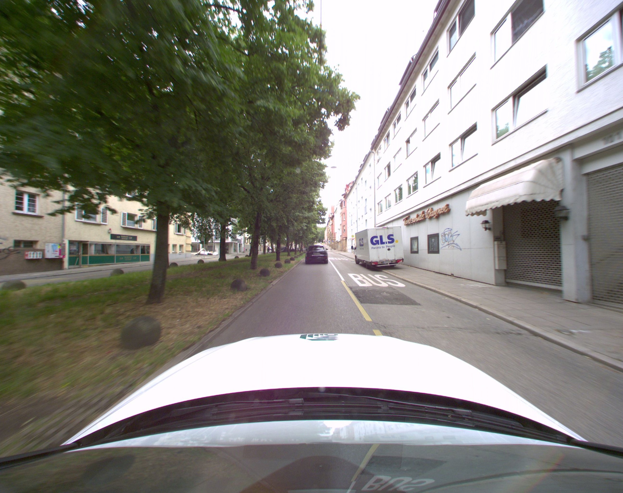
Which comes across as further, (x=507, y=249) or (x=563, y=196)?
(x=507, y=249)

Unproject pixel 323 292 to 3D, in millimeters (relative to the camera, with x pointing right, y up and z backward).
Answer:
(247, -1562, -7861)

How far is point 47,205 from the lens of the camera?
52.2 ft

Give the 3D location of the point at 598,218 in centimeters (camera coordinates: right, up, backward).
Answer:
(686, 64, -565)

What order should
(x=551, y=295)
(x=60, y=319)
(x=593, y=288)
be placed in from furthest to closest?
1. (x=551, y=295)
2. (x=593, y=288)
3. (x=60, y=319)

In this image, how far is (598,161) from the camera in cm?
560

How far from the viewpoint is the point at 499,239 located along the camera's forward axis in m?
8.58

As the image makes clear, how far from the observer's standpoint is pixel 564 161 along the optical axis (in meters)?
6.11

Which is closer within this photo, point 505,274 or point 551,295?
point 551,295

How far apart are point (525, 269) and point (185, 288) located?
11.6m

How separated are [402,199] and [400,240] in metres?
4.15

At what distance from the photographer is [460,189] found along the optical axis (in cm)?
1033

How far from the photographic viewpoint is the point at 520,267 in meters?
8.51

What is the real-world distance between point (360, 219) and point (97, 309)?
34.9m

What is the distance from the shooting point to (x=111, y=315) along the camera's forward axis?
4.26 metres

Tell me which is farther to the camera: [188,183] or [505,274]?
[505,274]

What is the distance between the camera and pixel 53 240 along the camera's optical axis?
1628 centimetres

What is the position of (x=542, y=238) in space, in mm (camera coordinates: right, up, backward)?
(8309, 255, -8561)

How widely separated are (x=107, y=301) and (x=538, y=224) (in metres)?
13.5

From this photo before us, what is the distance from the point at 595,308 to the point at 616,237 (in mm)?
2090

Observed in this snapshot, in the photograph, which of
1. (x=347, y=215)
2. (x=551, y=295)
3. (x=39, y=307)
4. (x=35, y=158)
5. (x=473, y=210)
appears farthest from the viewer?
(x=347, y=215)

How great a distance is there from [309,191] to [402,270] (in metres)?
7.48

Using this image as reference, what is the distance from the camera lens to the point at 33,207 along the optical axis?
15655 mm
